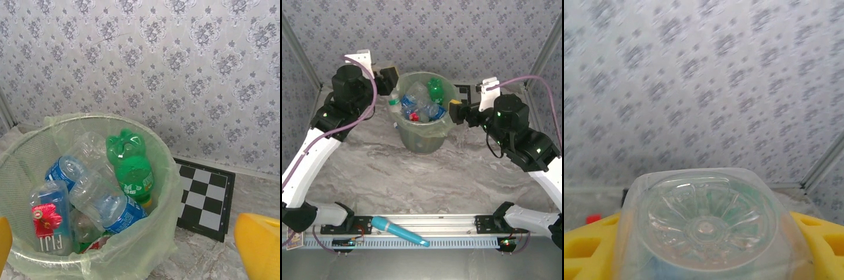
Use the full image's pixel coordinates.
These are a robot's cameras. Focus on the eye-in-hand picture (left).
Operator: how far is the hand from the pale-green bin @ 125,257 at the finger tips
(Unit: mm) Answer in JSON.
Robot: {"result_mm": 160}
